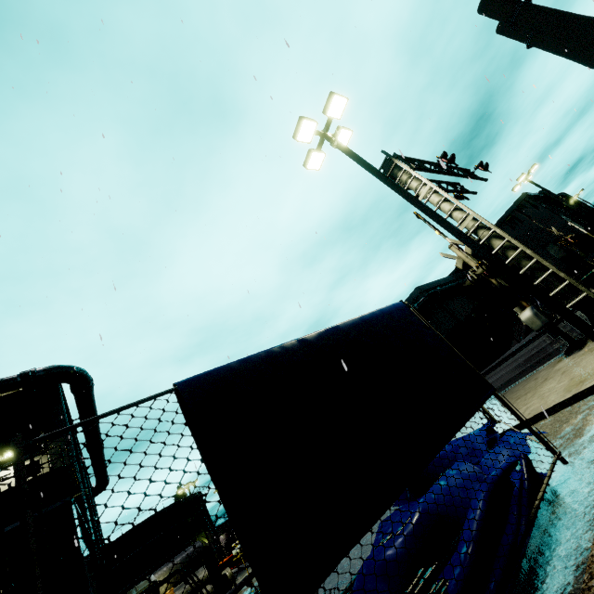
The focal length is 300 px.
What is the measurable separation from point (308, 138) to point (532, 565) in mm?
10751

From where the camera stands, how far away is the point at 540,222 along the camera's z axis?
48688mm

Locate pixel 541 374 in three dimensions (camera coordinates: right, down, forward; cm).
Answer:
(783, 248, 951)

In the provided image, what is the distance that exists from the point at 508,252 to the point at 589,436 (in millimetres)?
6306

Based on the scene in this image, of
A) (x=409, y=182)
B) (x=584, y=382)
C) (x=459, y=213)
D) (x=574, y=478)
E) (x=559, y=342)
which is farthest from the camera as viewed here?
(x=559, y=342)

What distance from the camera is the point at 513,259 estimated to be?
29.8ft

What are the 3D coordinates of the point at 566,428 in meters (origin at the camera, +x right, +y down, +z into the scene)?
(4.70, 2.29, 5.18)

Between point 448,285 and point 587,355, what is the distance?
3024 cm

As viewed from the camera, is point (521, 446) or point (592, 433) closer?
point (592, 433)

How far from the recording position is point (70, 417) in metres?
22.0

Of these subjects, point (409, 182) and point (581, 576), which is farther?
point (409, 182)

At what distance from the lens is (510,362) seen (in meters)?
22.2

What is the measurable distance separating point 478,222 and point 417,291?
2600cm

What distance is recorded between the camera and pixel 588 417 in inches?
195

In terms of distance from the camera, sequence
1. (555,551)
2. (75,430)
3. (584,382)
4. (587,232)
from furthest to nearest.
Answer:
(587,232) > (584,382) > (555,551) > (75,430)

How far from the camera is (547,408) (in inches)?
246

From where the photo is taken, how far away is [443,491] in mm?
4938

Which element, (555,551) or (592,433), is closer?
(555,551)

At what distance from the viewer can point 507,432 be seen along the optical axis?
6266 millimetres

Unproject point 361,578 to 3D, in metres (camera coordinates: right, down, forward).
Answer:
(0.89, 3.88, 4.09)

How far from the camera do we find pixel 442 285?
37.7 meters

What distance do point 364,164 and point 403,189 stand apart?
5.30 feet

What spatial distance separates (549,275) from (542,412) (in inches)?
171
